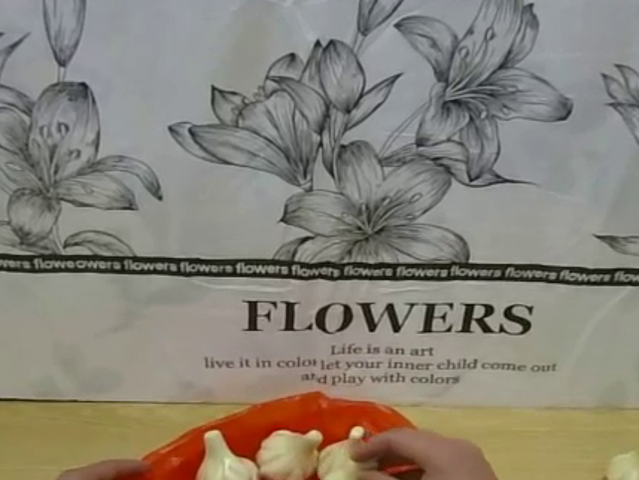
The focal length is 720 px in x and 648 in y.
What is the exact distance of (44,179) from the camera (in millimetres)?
648

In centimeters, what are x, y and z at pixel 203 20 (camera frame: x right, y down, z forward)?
(-9.1, -18.8, 59.4)

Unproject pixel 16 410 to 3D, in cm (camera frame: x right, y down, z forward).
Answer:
(-32.7, 20.4, 75.1)

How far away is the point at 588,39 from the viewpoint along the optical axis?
61.2 centimetres

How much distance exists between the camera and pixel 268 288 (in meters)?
0.712

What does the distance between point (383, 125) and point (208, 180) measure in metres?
0.165

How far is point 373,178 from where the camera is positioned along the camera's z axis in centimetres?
66.4

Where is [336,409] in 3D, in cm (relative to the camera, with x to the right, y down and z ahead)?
(1.7, 18.2, 68.2)

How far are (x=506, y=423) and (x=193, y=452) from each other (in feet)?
1.187

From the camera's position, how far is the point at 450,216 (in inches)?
27.12

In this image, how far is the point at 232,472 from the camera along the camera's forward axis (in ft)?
2.030

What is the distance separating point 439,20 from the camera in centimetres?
61.0

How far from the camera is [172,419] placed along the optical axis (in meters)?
0.751

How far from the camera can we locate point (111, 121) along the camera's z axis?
2.075ft

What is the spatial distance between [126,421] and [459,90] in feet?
1.614
